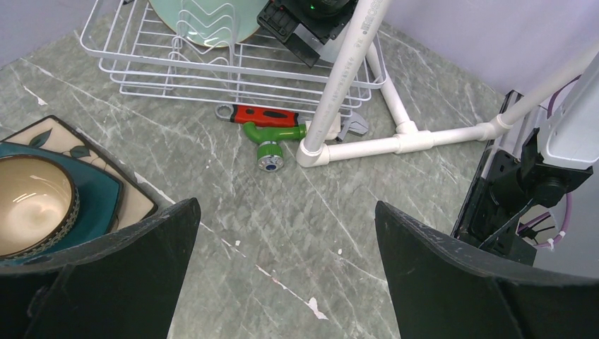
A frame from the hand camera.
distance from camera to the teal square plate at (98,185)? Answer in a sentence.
The z-distance from the camera to the teal square plate at (98,185) is 375 mm.
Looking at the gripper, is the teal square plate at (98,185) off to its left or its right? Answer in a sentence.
In this image, the teal square plate at (98,185) sits on the gripper's left.
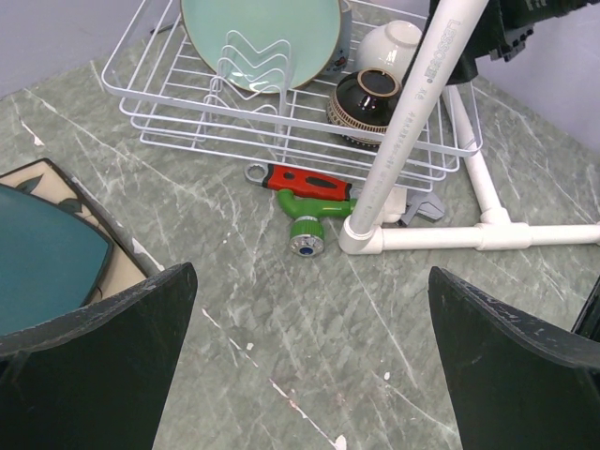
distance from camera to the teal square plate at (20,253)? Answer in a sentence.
The z-distance from the camera to the teal square plate at (20,253) is 385 mm.
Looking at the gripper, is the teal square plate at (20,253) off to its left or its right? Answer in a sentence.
In this image, the teal square plate at (20,253) sits on the gripper's left.
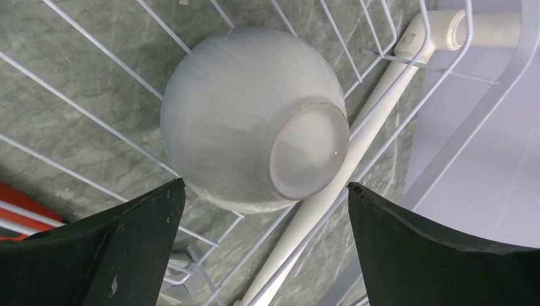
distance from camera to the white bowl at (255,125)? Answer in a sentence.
The z-distance from the camera to the white bowl is 118 mm.
